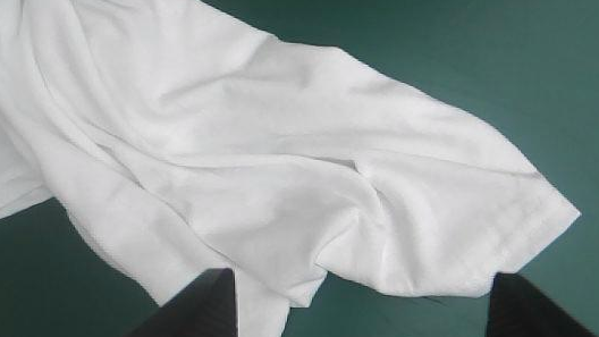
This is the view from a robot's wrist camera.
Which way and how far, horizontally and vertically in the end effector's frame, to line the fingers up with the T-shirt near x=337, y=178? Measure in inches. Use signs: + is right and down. (-0.5, 1.9)
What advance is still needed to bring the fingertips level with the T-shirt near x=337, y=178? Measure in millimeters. 193
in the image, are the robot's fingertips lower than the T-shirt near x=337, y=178 yes
